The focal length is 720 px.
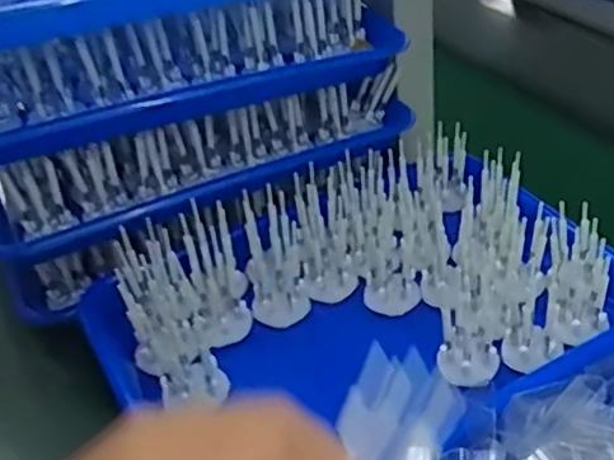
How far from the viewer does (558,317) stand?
1.482ft

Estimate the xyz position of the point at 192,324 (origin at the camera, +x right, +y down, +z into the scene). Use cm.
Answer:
(-7.0, 6.2, 48.7)

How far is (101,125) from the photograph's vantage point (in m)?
0.50

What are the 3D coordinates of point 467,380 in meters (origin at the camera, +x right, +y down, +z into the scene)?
(0.103, 0.095, 0.442)

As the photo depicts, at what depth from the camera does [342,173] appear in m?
0.53

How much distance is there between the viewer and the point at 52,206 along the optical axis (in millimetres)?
546

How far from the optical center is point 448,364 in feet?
1.46

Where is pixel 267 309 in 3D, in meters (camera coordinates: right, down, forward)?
(-0.023, 0.054, 0.496)

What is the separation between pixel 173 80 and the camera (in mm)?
542

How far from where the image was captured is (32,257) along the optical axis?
0.50 m

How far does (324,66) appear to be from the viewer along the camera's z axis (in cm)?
53.5

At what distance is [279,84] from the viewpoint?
545 mm
